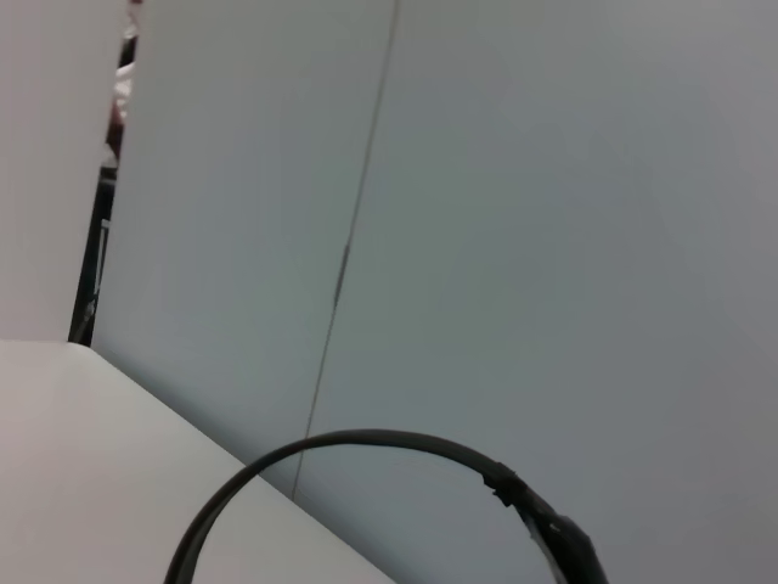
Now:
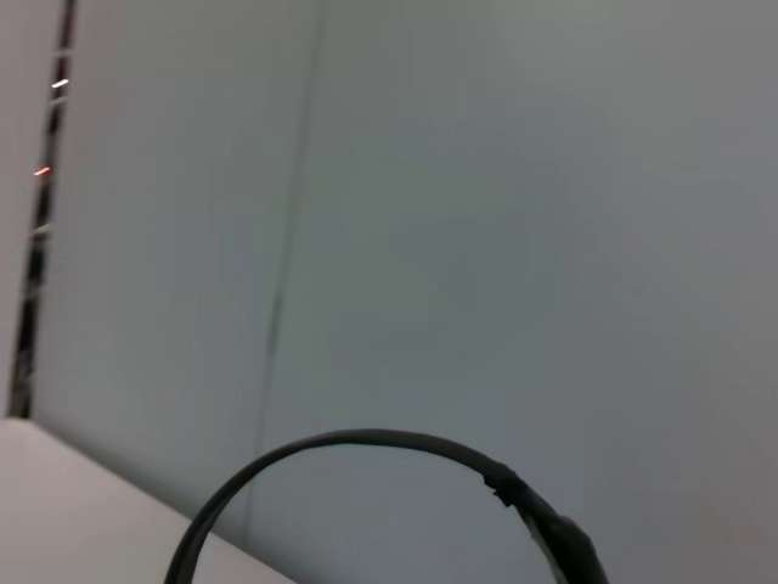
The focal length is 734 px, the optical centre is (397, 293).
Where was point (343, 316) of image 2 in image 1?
[412, 274]
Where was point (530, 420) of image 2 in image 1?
[605, 402]
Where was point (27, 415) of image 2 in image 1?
[88, 340]
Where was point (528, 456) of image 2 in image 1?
[598, 439]
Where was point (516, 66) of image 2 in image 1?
[630, 18]
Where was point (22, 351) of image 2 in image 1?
[87, 278]
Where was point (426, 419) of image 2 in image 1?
[490, 388]
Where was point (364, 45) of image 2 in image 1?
out of view
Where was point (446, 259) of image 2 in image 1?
[530, 224]
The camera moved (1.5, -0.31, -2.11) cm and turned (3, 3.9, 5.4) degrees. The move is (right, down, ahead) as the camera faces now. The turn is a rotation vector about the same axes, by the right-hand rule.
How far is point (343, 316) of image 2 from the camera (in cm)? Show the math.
Match in image 1: (412, 274)
Lens distortion: small
With the camera's turn undone = (412, 274) rotated by (-3, -3.9, -5.4) degrees = (362, 313)
Shift in x = 362 - 343 = 19 px
Pixels from centre = 362 - 397 = -35 px
Depth = (focal length × move right - pixels from centre × move ahead) / shift = (734 × 1.5 - (-35) × (-2.11)) / 19 = (1101 - 73.85) / 19 = 1027.15 / 19 = 54.1 cm
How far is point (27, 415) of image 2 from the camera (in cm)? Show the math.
Match in image 1: (88, 340)
Lens distortion: small
With the camera's turn undone = (88, 340) rotated by (-3, -3.9, -5.4) degrees = (33, 413)
Shift in x = 33 - 27 = 6 px, too small to triangulate
Depth ≈ 84.6 cm
